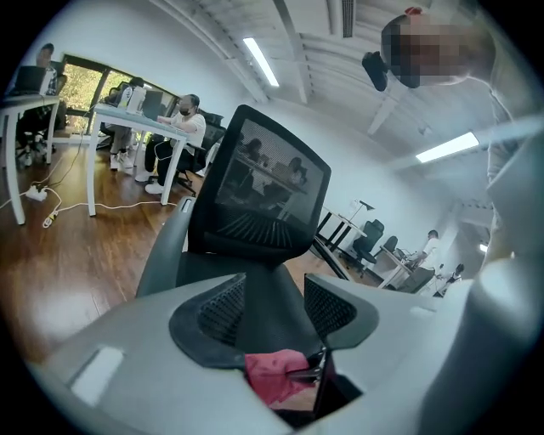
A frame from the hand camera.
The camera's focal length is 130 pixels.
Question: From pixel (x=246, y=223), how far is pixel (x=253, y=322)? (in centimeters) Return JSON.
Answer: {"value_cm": 29.7}

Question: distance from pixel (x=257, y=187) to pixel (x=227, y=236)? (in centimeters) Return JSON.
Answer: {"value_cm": 18.2}

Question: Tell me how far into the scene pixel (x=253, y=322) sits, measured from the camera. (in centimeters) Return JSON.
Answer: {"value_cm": 29.6}

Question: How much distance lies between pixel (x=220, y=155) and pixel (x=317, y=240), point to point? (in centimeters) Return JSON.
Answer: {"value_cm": 47.6}

